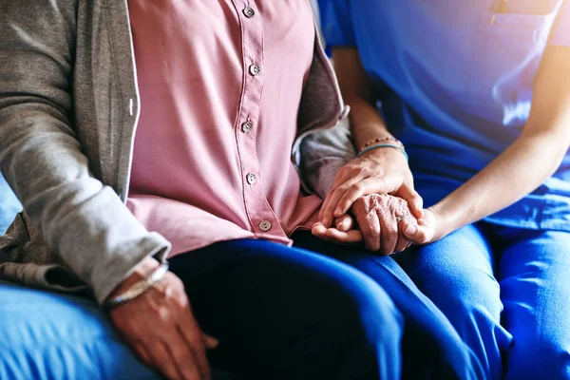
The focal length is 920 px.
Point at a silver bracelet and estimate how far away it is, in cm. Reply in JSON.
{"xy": [139, 287], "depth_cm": 83.8}
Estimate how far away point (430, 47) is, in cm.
111.6
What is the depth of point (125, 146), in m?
0.886
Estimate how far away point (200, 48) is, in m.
0.915
